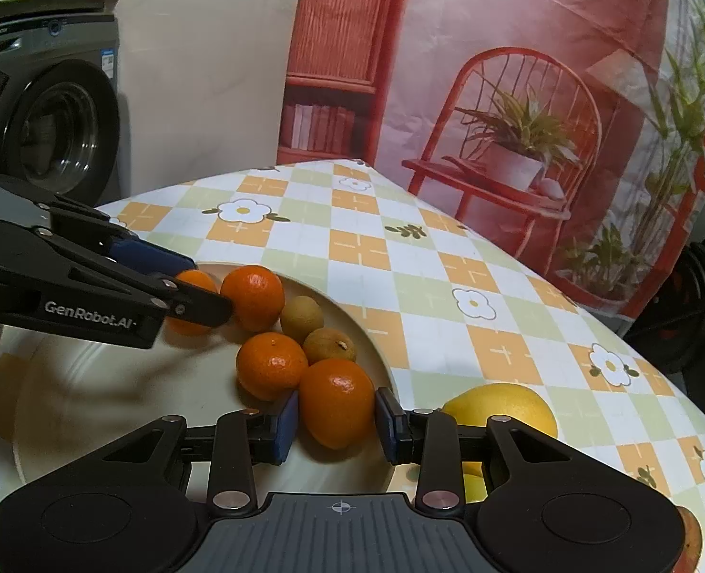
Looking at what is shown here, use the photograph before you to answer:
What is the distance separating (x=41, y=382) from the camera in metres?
0.128

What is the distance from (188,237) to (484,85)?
2.175 feet

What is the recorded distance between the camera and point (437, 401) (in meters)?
0.204

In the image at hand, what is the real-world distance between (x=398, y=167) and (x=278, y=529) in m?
0.777

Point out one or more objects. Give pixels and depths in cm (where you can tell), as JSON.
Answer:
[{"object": "beige plate", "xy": [114, 408], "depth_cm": 14.6}, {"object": "yellow lemon", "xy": [501, 408]}, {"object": "reddish fruit", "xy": [687, 546]}, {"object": "washing machine", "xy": [52, 121]}]

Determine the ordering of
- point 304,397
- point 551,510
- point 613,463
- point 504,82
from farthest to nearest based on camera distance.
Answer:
1. point 504,82
2. point 613,463
3. point 304,397
4. point 551,510

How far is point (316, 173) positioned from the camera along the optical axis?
18.55 inches

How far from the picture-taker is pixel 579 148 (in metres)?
0.680

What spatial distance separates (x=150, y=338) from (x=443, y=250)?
0.998 ft

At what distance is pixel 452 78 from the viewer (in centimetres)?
62.8

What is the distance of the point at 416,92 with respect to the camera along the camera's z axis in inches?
25.67

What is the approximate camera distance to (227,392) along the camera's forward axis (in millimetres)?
175

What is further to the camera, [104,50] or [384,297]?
[104,50]

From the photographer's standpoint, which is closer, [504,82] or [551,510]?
[551,510]

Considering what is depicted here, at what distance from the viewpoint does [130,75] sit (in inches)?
33.10

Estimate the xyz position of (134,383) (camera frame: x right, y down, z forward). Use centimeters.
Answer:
(-11.8, 5.1, 16.2)

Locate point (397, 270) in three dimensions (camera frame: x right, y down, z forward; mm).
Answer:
(39, -14, 314)

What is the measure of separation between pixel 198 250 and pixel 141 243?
101 millimetres
